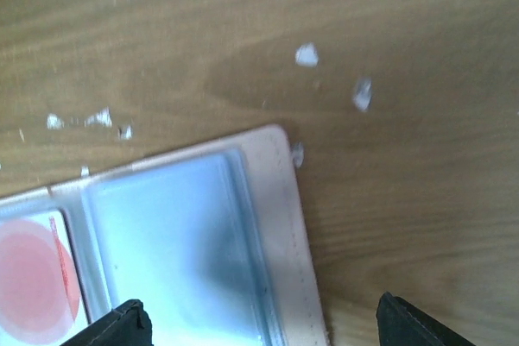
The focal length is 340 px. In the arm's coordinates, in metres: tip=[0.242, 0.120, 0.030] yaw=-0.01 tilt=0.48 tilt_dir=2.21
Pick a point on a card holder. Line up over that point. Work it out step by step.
Card holder: at (193, 230)
Spot straight below the gripper: (283, 292)
Gap right in the image: about -0.033 m
Gap up in the image: about 0.020 m
Image right, in the arm's axes = (cos(yaw), sin(yaw)) = (cos(-0.01), sin(-0.01)) = (1.000, -0.010)
Image up, in the arm's axes = (-sin(yaw), cos(yaw)) = (0.010, 1.000)
Move = gap right * image right + gap up * image up = -0.033 * (1.000, -0.010) + 0.020 * (0.010, 1.000) = (-0.033, 0.020) m
Goal = tip + move = (0.242, 0.120) + (-0.033, 0.020) = (0.209, 0.140) m
Distance to move = sqrt((-0.033)^2 + 0.020^2) = 0.039 m
Lined up already (within 0.02 m)? 0.039 >= 0.02, so no
